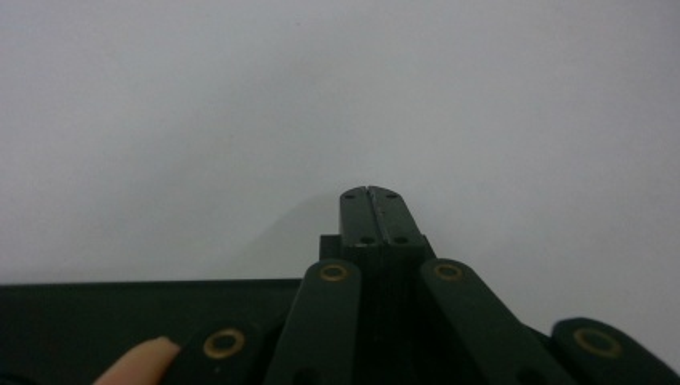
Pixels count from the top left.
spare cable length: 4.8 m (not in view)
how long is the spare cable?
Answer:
4.8 m
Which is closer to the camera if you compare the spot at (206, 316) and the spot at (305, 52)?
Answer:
spot at (206, 316)
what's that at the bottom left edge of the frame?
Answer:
It looks like the tip of a person's finger or thumb.
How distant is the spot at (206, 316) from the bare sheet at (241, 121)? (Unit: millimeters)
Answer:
72
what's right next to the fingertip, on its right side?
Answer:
A dark gripper linkage with a brass-coloured ring at its joint is just to the right of the fingertip.
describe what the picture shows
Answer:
A black gripper with its jaws closed points toward a plain, pale grey-white surface, with a fingertip and a dark panel at the lower left.
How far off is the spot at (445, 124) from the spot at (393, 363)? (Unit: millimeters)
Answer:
88
